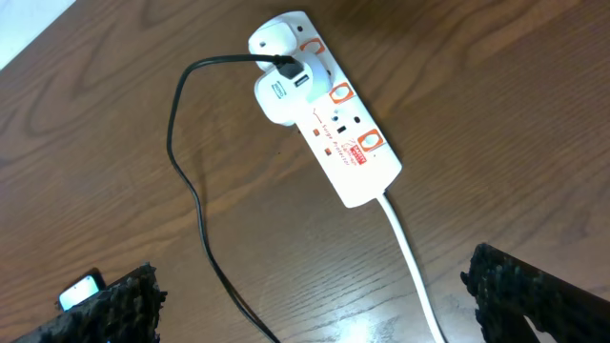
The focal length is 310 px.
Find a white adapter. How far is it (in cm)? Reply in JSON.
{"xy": [308, 96], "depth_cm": 27.4}
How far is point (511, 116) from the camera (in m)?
0.281
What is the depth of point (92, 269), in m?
0.411
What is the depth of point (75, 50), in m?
0.415
